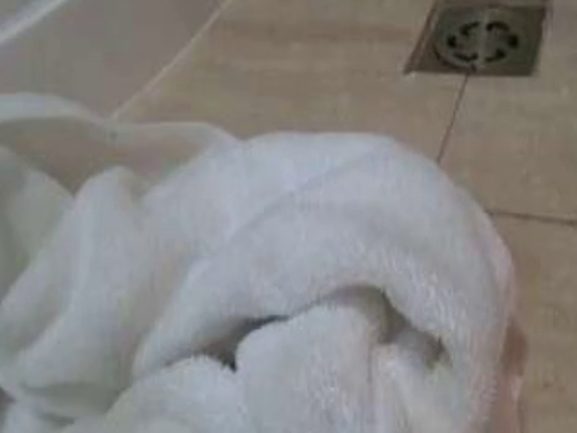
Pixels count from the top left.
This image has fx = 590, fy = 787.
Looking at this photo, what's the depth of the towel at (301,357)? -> Close to 8.0 inches.
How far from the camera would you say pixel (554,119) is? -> Close to 16.3 inches.
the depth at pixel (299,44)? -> 22.4 inches.
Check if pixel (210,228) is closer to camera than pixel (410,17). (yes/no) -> yes
